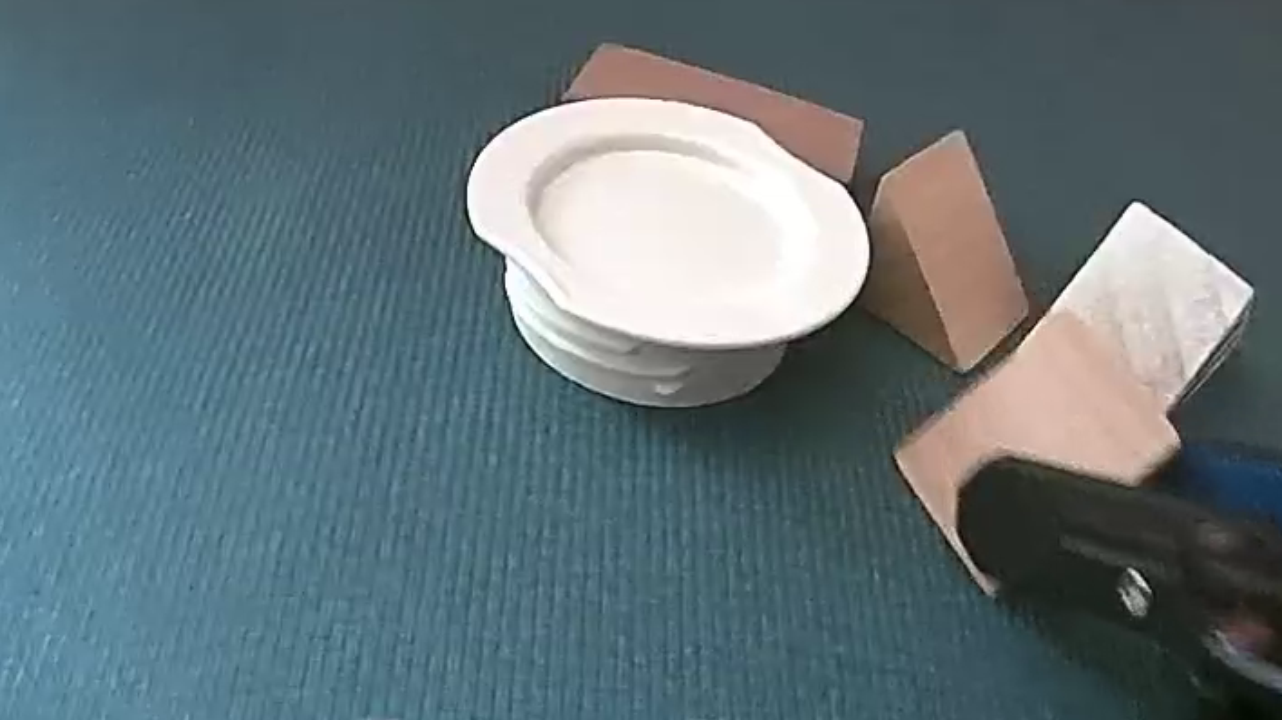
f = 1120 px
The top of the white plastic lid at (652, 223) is 0.023 m above the work surface.
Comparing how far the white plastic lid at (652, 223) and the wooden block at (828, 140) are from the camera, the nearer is the white plastic lid.
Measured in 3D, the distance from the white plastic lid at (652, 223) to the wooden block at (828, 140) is 0.057 m.
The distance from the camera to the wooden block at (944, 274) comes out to 0.190 m.
